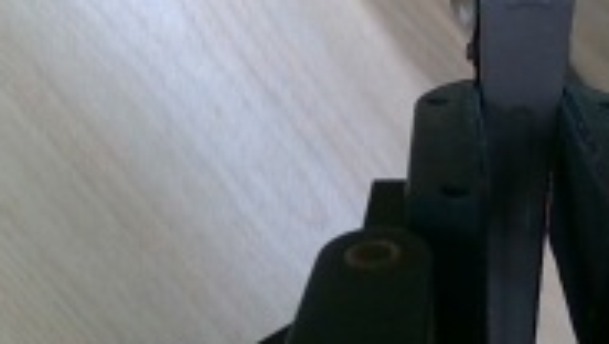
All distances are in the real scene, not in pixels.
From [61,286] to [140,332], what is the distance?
25mm

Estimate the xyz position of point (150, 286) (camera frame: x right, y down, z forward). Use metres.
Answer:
(-0.041, 0.031, 0.216)

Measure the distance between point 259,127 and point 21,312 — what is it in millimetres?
87

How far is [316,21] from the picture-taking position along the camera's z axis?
0.624 ft

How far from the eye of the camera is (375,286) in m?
0.068

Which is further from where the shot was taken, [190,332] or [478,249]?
[190,332]

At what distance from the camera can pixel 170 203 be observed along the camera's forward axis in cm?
21.0

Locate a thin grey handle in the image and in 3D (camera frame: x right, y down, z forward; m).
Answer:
(521,28), at (0.026, -0.018, 0.084)

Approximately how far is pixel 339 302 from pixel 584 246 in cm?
3.3

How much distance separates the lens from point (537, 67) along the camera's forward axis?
8.6 centimetres

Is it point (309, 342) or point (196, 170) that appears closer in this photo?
point (309, 342)

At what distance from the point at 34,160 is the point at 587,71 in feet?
0.497

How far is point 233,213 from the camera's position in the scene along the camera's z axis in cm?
20.6

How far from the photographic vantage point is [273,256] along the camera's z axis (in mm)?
206

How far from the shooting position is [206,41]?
198 mm

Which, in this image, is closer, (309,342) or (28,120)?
(309,342)

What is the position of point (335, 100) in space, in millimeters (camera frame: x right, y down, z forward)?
(9, -19, 193)

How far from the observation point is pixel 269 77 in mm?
196
